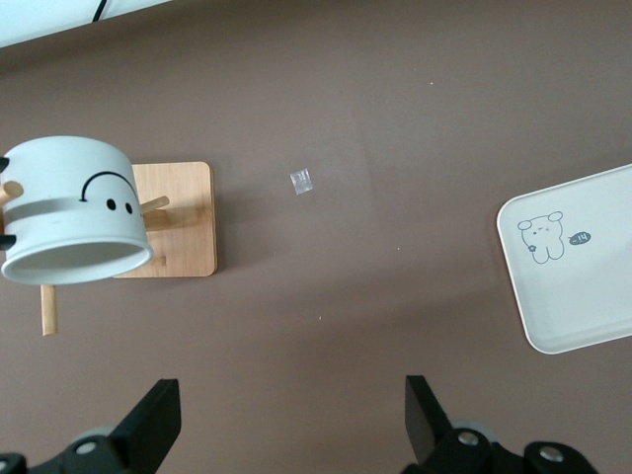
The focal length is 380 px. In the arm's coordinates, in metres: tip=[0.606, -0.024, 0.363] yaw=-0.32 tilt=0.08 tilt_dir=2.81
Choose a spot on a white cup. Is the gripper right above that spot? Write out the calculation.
White cup: pixel (75, 224)
Spot straight below the gripper: (334, 262)
Error right in the image ~ -0.156 m
Error up in the image ~ 0.067 m
Image right, in the arm's axes = (cos(yaw), sin(yaw)) = (cos(-0.32), sin(-0.32)) = (0.949, -0.315)
Image up, in the arm's axes = (-sin(yaw), cos(yaw)) = (0.315, 0.949)
Move = error right * image right + error up * image up = -0.156 * (0.949, -0.315) + 0.067 * (0.315, 0.949) = (-0.127, 0.113) m
Target = tip + move = (0.606, -0.024) + (-0.127, 0.113) = (0.479, 0.089) m
Length of the move = sqrt((-0.127)**2 + 0.113**2) = 0.170 m
Lined up (within 0.02 m)? 0.170 >= 0.02, so no
